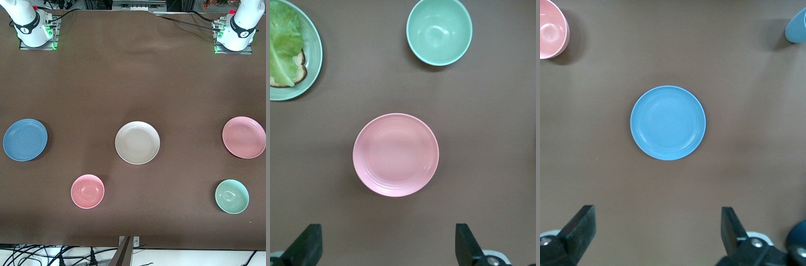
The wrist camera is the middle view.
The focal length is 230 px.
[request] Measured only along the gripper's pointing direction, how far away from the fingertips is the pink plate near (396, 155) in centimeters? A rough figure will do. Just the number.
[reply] 38
